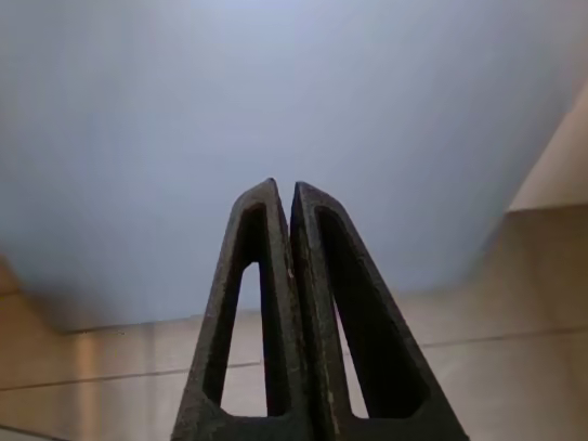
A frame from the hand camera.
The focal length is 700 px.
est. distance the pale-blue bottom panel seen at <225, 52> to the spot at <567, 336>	30 inches.
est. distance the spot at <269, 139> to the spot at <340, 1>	7 inches.
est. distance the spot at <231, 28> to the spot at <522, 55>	10 inches.
